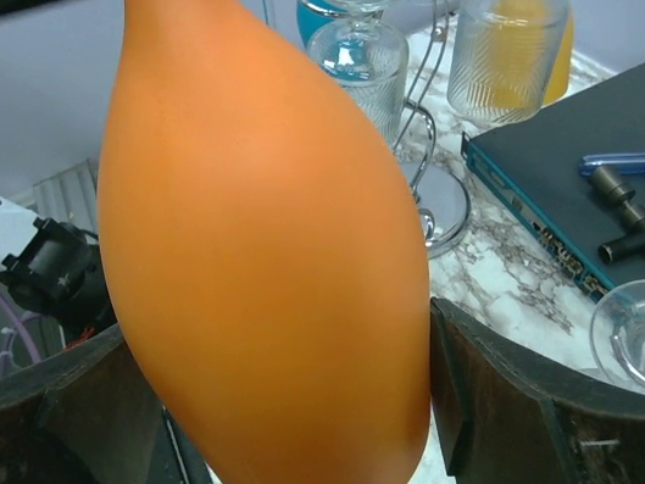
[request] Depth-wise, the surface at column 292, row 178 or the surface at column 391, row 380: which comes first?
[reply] the surface at column 292, row 178
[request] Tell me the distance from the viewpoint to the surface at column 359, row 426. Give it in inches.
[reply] ~4.1 inches
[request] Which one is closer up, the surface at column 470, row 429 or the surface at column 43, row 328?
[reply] the surface at column 470, row 429
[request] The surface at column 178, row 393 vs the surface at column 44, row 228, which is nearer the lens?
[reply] the surface at column 178, row 393
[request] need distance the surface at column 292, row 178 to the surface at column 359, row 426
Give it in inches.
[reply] ~2.2 inches
